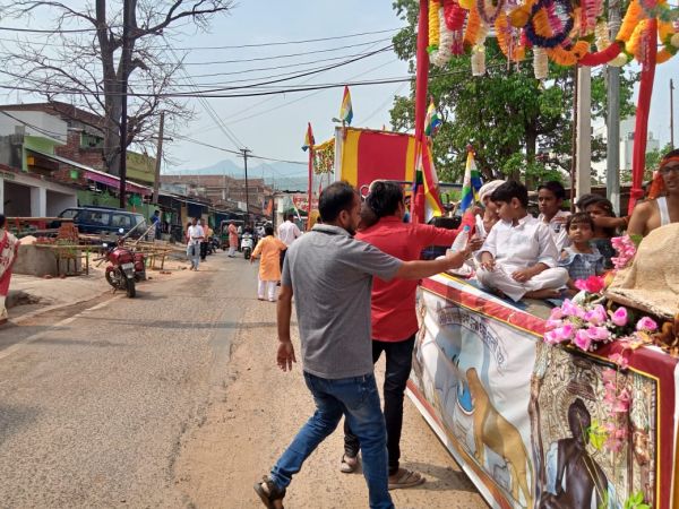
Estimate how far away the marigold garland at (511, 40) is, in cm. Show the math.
Opposite edges: (502, 12), (518, 62)
True size ≈ 39.4 cm
Size in the image = sqrt((518 - 502)^2 + (62 - 12)^2) = 52 px
Focal length ≈ 550 px
Depth = focal length * true size / size in the image = 550 * 39.4 / 52 = 416.7 cm
